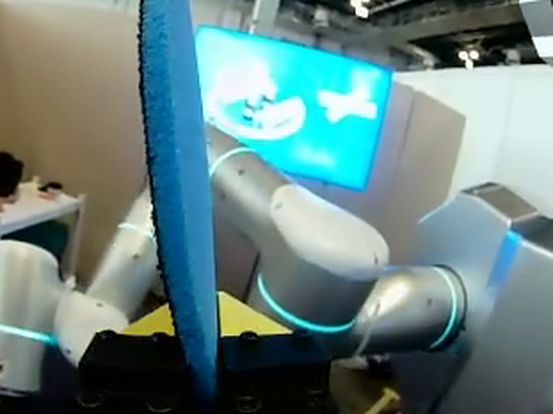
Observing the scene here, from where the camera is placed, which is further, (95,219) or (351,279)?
(95,219)

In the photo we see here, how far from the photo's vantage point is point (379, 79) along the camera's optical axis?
1.809 meters

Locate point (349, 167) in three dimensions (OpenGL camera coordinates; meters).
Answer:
(0.382, 0.194, -1.929)

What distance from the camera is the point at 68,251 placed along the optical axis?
2.069 metres

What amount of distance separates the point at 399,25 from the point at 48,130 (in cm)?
648.4

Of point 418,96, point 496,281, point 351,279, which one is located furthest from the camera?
point 418,96

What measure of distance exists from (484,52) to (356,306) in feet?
24.971

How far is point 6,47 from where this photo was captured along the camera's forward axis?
1.912 meters

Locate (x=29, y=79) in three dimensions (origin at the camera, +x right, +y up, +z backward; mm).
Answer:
(-1625, 820, -1992)

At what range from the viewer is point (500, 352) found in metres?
0.375

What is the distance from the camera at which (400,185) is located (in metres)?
2.564

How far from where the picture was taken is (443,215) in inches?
21.79

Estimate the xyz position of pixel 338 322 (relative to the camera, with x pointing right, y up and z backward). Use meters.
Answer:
(0.070, -0.125, -0.390)

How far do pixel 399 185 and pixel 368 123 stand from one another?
837 millimetres

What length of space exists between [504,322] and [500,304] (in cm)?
2.4

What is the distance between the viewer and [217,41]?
1.736 meters

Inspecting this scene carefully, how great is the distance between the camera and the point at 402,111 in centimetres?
238.8

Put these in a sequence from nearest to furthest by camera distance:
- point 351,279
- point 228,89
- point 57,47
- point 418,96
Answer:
point 351,279 < point 228,89 < point 57,47 < point 418,96

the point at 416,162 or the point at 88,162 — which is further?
the point at 416,162

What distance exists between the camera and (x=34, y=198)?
5.723 ft

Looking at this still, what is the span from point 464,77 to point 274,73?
2.247 meters

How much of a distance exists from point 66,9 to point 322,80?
67.79 inches

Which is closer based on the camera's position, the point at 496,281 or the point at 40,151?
the point at 496,281
